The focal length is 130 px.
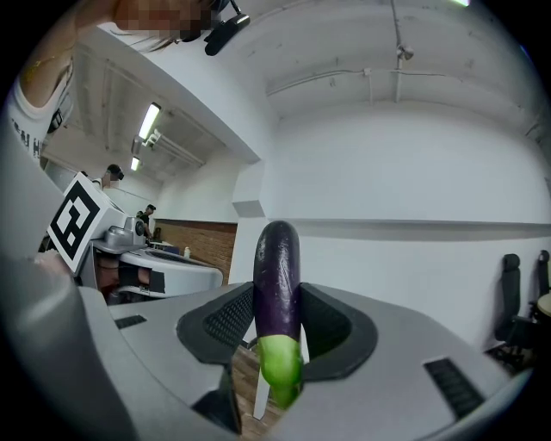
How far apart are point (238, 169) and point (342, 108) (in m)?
1.959

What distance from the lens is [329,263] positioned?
118.8cm

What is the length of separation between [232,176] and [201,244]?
151.7 centimetres

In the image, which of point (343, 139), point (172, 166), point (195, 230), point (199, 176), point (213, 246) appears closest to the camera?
point (343, 139)

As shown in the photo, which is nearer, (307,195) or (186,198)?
(307,195)

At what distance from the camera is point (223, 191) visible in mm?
2222

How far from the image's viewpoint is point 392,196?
926mm

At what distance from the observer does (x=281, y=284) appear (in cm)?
9.6

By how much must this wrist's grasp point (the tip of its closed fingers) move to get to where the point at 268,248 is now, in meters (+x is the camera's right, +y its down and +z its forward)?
(0.000, -0.026, 0.008)

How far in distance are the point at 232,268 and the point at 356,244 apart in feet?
4.836

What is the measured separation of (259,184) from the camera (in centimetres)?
145.4

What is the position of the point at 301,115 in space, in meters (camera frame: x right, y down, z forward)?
(0.405, -1.642, 1.734)

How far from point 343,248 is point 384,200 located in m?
0.588

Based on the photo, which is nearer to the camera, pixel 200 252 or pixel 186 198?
pixel 200 252

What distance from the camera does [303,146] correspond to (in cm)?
153.8

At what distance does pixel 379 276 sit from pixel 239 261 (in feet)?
4.946

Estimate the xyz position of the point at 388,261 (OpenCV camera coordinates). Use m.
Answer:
(1.017, 0.391, 0.922)

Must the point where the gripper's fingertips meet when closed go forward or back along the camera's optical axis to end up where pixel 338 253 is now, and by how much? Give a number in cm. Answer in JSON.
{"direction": "forward", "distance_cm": 106.5}

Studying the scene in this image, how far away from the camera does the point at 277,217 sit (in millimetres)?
1439

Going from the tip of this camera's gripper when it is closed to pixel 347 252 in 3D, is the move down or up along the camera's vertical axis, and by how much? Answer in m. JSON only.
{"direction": "down", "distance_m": 0.280}

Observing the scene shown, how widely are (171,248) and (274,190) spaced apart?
9.495 ft

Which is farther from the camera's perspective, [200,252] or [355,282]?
[200,252]

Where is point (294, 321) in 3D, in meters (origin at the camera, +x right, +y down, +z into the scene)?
(0.015, 0.084, 0.088)

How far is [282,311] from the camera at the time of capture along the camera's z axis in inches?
3.41

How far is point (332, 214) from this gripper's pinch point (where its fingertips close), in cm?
118.1

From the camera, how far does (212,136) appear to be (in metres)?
2.520

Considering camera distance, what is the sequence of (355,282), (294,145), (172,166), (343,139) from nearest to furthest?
1. (355,282)
2. (343,139)
3. (294,145)
4. (172,166)
